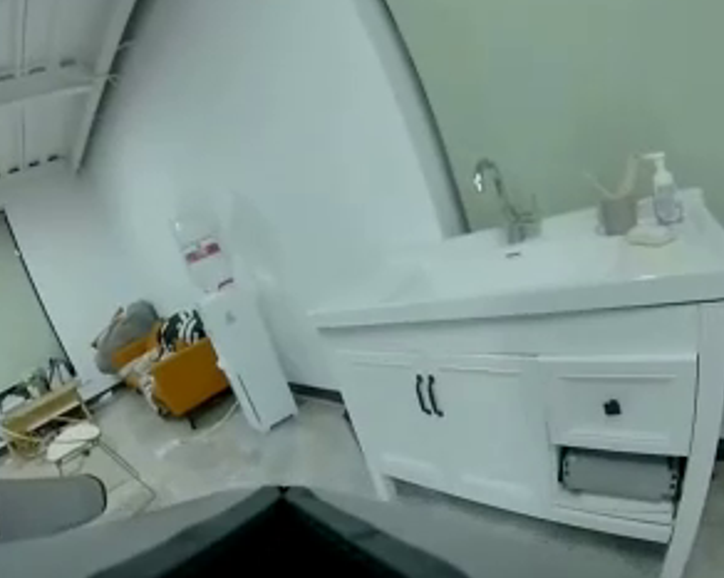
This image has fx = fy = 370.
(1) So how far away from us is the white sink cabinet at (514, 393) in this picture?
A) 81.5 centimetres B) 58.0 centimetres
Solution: A
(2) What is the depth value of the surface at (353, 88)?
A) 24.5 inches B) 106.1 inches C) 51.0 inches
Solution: C
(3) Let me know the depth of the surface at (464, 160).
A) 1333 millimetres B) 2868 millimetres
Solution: A
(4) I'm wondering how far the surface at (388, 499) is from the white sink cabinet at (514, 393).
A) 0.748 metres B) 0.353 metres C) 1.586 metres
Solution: A
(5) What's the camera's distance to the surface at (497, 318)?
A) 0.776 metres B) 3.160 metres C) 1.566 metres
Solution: A
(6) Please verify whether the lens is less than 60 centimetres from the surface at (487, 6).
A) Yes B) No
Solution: B
